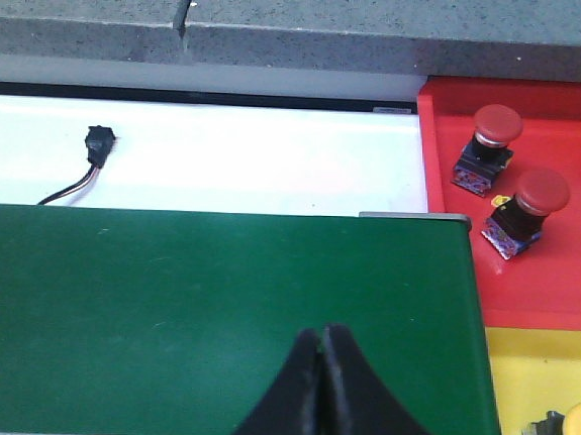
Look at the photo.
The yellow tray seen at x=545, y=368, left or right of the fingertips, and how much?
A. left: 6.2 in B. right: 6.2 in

B

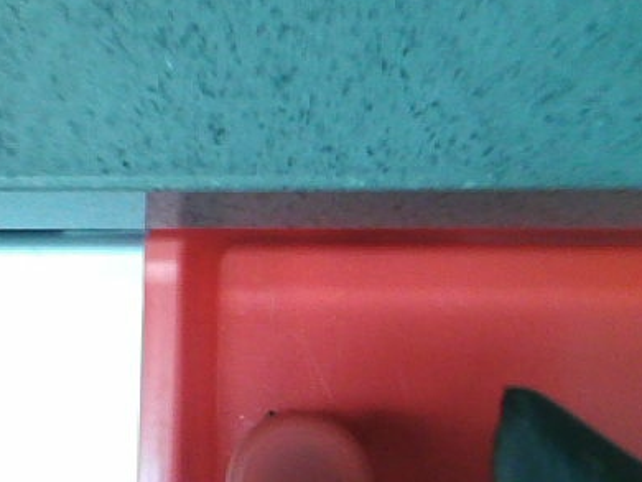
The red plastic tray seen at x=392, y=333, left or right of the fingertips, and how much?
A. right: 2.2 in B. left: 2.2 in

A

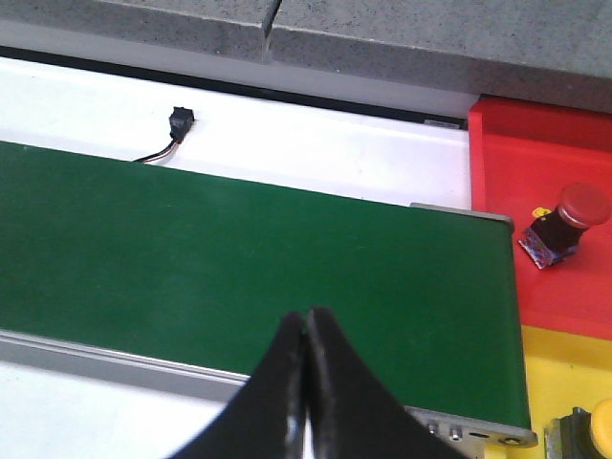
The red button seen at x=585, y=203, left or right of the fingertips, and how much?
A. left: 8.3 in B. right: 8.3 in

B

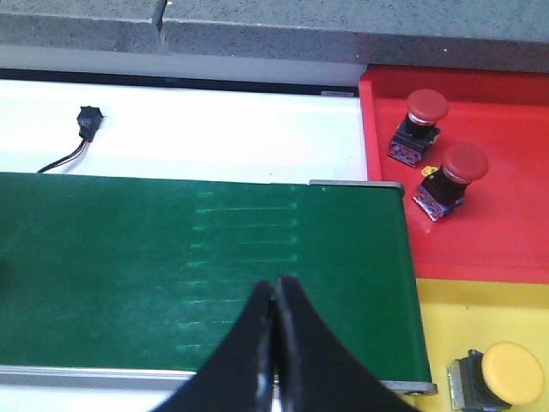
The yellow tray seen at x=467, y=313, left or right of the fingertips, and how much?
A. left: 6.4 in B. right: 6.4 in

B

